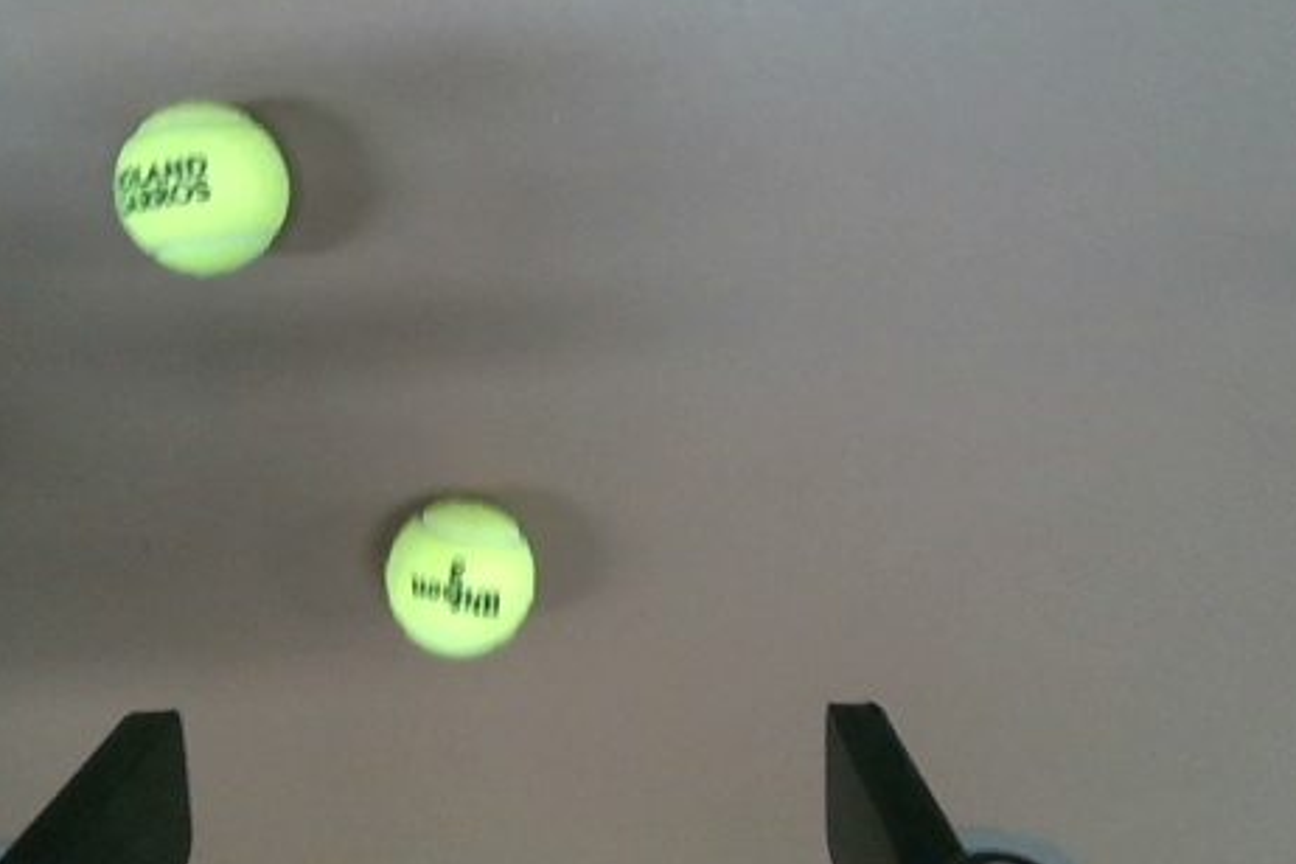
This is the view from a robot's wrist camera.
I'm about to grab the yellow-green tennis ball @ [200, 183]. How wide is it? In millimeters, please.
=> 66 mm.
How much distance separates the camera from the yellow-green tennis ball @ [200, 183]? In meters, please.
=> 0.417 m.
